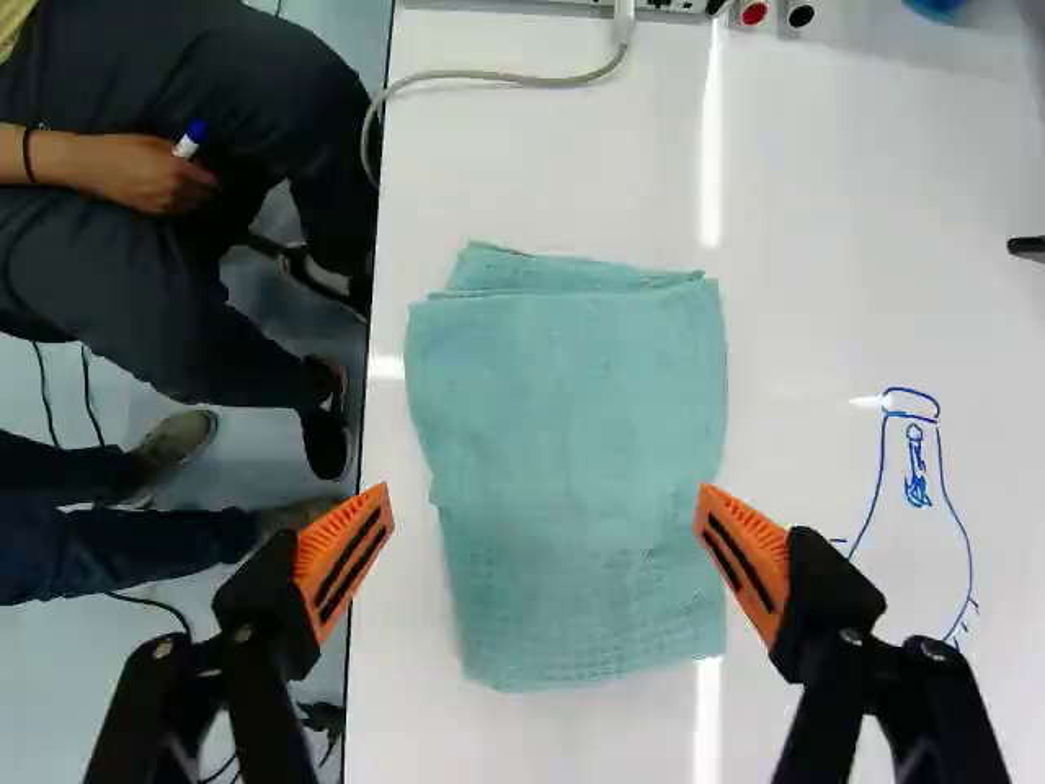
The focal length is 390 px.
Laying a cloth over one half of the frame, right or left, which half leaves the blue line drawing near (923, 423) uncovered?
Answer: left
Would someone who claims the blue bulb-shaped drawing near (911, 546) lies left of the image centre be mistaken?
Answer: yes
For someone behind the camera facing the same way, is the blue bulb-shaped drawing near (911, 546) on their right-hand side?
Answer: yes
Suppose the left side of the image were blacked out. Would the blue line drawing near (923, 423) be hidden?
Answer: no
